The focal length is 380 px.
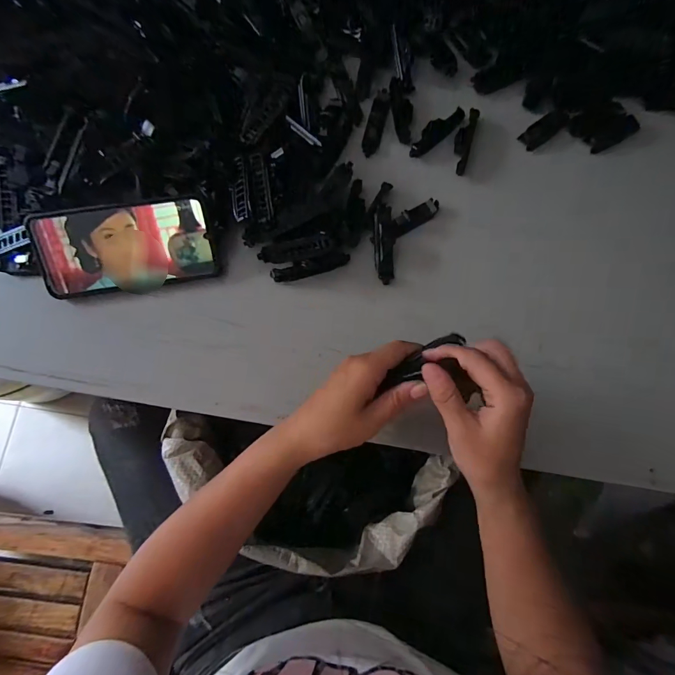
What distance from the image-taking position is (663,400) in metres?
0.376

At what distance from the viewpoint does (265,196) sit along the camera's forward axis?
0.380 m

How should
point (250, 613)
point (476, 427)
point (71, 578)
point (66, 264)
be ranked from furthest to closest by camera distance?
point (71, 578)
point (250, 613)
point (66, 264)
point (476, 427)

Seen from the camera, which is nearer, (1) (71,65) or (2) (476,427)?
(2) (476,427)

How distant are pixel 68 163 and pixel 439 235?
0.378 meters

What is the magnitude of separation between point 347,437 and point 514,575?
175 mm

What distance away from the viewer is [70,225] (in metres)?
0.381

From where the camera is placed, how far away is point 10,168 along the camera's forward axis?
402mm

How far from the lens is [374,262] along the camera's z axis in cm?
40.5

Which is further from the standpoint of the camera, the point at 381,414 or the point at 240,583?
the point at 240,583

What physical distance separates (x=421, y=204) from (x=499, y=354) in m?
0.208

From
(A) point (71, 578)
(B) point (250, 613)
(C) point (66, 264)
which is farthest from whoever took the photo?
(A) point (71, 578)

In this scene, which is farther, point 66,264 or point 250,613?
point 250,613

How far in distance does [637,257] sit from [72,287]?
1.892 ft

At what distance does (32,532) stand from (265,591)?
444 millimetres

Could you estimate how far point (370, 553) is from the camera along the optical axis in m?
0.434

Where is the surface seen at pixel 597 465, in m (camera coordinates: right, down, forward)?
(0.263, 0.129, 0.371)

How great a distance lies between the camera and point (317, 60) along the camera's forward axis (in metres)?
0.450

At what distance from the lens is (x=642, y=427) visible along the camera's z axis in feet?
1.219

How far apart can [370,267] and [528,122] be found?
259mm

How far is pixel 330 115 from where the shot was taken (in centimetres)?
44.1

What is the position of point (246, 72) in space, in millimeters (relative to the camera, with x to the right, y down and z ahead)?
(-98, -291, 432)

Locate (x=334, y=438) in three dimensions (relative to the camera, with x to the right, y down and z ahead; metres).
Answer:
(-0.001, 0.076, 0.283)
